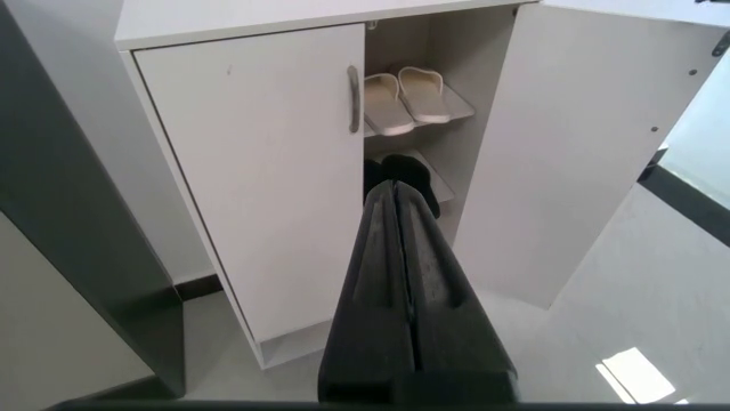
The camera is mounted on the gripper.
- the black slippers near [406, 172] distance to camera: 716 mm.
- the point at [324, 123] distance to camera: 441 mm.
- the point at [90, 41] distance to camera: 511 mm.
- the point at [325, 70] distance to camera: 398 mm.
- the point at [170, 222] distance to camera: 737 mm.
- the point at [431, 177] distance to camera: 729 mm.
